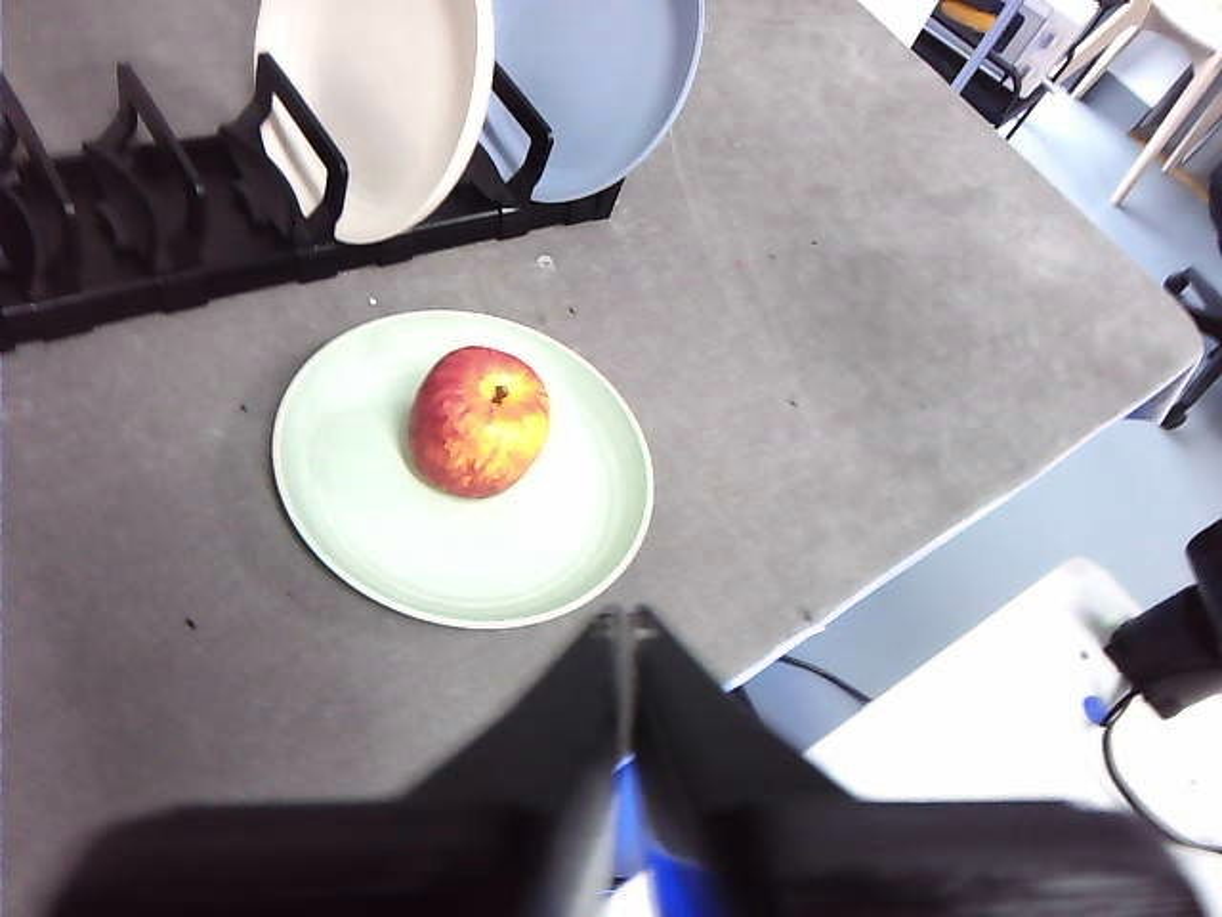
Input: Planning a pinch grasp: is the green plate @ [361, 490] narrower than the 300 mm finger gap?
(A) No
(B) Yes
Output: B
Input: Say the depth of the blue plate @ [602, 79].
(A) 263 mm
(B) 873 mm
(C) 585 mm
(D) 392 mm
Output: C
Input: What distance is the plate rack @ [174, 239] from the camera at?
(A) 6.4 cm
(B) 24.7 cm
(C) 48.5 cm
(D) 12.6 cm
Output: C
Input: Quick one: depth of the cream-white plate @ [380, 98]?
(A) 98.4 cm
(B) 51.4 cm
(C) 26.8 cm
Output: B
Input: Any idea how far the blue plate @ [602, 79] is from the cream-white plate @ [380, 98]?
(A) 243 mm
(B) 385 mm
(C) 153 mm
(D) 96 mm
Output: C
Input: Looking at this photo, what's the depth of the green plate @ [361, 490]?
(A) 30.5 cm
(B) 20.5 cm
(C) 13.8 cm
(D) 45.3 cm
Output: D
